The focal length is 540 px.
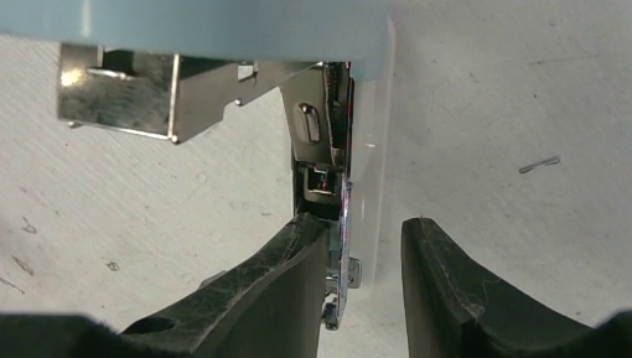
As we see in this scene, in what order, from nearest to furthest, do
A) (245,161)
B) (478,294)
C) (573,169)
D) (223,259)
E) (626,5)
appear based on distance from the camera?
(478,294)
(626,5)
(573,169)
(245,161)
(223,259)

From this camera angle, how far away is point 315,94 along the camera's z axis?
12.0cm

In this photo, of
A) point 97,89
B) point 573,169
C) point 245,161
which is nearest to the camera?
point 97,89

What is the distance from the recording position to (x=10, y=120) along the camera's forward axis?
0.206 meters

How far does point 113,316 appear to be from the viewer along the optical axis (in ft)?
0.816

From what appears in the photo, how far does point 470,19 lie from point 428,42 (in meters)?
0.013

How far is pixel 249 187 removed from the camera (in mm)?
193

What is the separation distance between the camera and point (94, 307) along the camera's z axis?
9.82 inches

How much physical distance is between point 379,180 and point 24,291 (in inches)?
6.99

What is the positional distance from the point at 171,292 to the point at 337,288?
0.093 m

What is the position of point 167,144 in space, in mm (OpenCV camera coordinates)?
(-51, -12, 193)

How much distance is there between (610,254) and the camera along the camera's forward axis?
0.548 ft

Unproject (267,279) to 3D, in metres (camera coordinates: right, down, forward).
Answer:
(-0.008, 0.017, 0.095)

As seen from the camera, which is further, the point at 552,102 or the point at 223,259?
the point at 223,259

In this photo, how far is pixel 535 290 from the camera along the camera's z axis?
0.182 m

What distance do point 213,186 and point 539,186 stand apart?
111 millimetres

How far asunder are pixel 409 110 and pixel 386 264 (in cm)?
6.1

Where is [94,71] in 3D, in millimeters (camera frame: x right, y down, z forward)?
(-21, -11, 54)

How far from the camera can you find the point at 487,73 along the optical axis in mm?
149

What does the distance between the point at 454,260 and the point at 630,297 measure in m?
0.109

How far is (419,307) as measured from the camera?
0.110 metres

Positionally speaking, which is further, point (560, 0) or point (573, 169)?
point (573, 169)

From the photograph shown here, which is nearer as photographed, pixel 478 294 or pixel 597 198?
pixel 478 294
